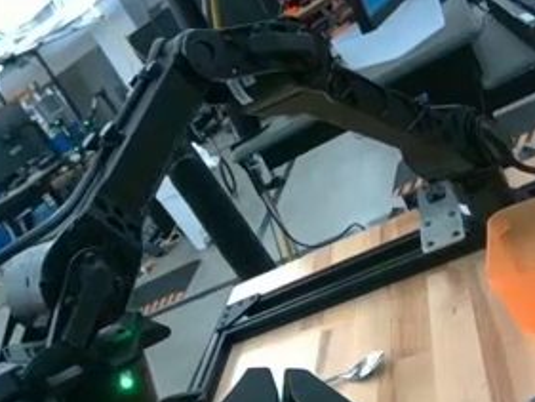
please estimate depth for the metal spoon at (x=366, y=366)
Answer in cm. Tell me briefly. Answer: 61.8 cm.
